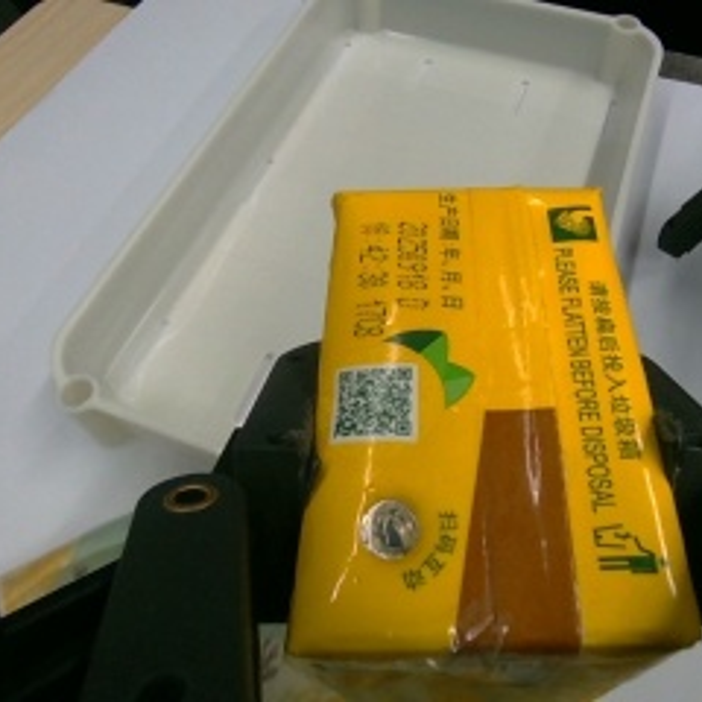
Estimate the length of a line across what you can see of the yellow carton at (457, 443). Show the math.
Actual size ≈ 4.1 cm
Edge pixels: (320, 443), (656, 443)
Apparent size = 656 - 320 = 336 px
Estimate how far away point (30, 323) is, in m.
0.303
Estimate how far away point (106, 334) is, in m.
0.278
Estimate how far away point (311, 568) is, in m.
0.070
